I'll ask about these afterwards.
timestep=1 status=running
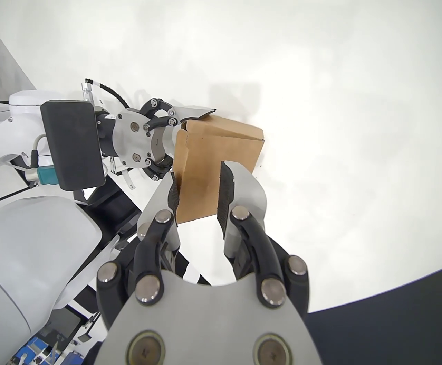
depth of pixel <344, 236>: 262 mm.
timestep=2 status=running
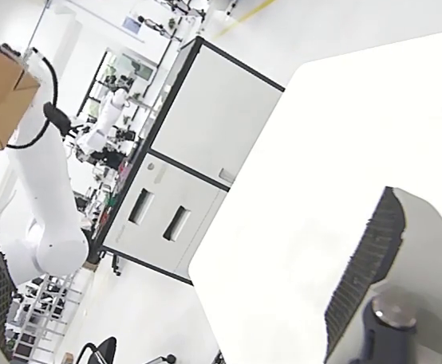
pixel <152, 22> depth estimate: 6061 mm.
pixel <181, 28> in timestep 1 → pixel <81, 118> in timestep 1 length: 187 mm.
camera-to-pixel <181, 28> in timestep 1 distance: 210 mm.
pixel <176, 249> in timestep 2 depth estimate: 1290 mm.
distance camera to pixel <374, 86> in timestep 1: 182 mm.
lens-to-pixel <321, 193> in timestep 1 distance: 246 mm.
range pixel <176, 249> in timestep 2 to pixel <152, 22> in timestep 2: 5592 mm.
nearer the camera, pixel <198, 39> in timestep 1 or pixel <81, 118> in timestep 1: Pixel <81, 118> in timestep 1.
